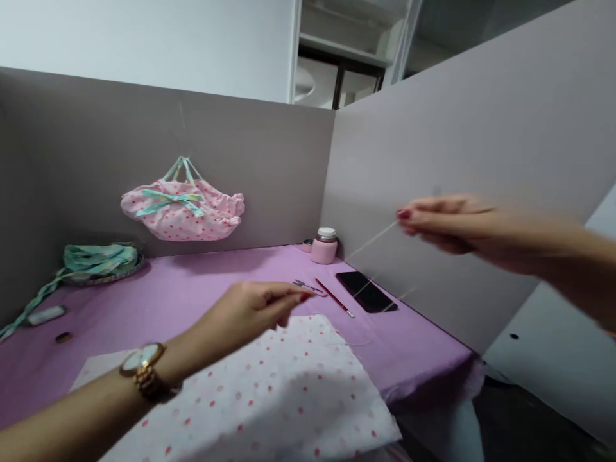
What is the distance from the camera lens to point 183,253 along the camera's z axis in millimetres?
661

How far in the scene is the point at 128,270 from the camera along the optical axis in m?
0.46

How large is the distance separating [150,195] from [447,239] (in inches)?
21.38

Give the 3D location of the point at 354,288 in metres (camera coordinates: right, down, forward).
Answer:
(0.120, 0.203, 0.549)

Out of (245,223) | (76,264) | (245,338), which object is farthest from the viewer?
(245,223)

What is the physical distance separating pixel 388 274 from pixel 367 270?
56mm

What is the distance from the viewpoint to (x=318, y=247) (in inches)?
26.24

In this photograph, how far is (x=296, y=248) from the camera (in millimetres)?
760

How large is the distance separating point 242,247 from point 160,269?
282 millimetres

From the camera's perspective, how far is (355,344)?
0.37 m

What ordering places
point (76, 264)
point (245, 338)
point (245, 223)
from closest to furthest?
point (245, 338), point (76, 264), point (245, 223)

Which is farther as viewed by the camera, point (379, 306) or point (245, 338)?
point (379, 306)

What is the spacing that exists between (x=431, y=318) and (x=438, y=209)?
0.52 metres

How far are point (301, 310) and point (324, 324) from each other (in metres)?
0.06

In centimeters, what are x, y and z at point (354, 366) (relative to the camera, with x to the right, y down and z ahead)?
(7.3, 28.8, 33.2)

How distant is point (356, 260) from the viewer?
67.1 centimetres

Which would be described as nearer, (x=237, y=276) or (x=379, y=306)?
(x=379, y=306)

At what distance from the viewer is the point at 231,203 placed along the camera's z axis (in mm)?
551

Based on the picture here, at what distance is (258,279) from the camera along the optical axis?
0.55 metres

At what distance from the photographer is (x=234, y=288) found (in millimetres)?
184

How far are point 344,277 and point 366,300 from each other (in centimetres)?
11.1

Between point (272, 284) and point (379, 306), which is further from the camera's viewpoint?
point (379, 306)

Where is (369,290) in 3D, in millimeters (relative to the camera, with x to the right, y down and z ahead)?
(155, 208, 546)
